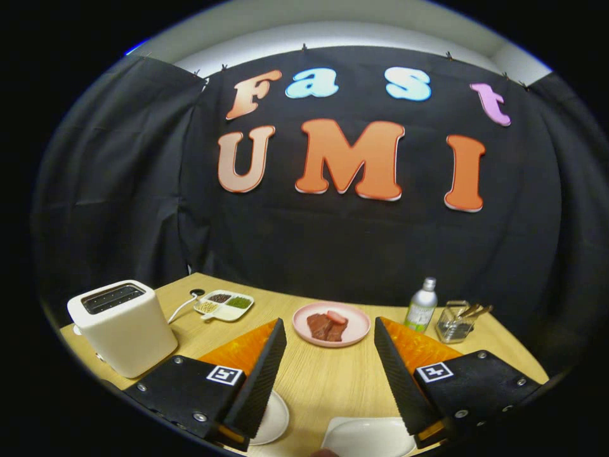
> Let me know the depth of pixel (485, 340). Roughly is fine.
30 cm
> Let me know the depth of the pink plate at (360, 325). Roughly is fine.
46 cm
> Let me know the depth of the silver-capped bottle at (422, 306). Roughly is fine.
35 cm
